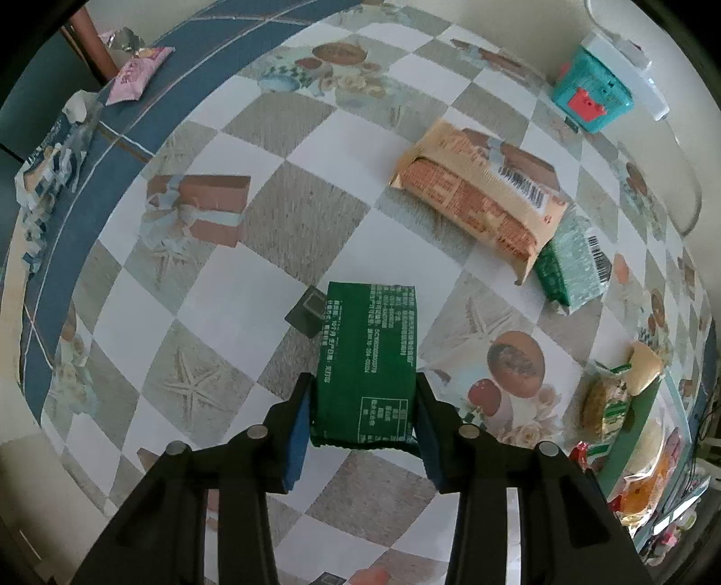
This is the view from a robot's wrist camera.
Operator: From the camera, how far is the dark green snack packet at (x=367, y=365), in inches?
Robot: About 4.2 inches
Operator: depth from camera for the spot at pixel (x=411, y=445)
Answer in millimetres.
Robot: About 99 millimetres
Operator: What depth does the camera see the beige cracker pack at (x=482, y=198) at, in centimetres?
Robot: About 12.9 centimetres
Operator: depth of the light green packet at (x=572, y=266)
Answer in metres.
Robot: About 0.138 metres
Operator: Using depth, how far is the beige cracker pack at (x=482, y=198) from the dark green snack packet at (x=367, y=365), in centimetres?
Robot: About 10.5 centimetres
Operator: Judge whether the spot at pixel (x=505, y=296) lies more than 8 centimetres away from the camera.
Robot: Yep
